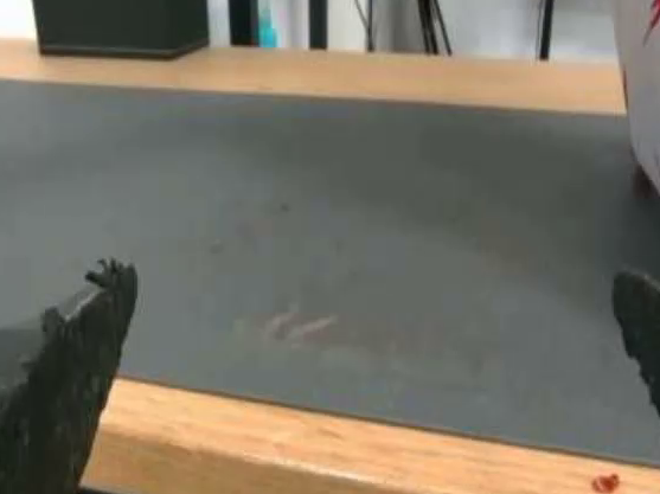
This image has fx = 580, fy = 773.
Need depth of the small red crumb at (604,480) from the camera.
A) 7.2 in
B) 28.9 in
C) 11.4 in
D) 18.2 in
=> A
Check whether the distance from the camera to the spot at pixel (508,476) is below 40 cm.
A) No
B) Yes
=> B
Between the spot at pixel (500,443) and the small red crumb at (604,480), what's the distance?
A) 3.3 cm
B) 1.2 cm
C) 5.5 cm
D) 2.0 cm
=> A
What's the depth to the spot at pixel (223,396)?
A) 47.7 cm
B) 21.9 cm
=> B
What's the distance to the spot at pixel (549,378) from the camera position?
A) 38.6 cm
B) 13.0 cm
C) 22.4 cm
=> C
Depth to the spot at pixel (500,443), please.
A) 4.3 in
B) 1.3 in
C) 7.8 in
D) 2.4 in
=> C
